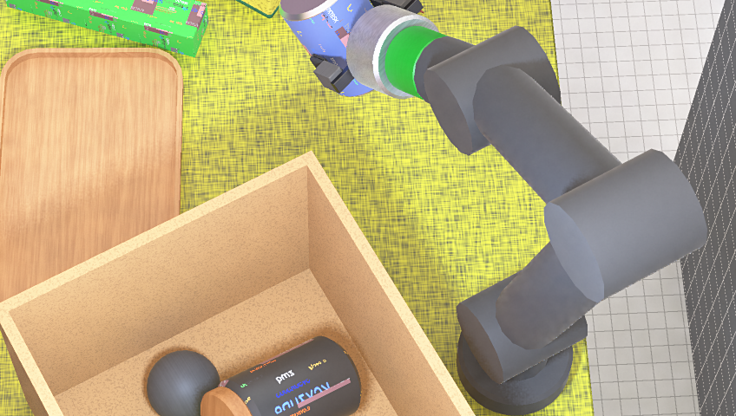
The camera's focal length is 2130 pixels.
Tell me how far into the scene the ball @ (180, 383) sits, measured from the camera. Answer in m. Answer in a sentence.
The camera is separated from the ball @ (180, 383) by 1.89 metres.
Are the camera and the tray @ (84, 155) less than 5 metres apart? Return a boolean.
true
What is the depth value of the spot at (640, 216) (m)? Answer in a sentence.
Seen from the camera, the spot at (640, 216) lies at a depth of 1.49 metres.
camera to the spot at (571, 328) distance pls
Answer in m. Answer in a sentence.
From the look of it, the spot at (571, 328) is 1.86 metres from the camera.
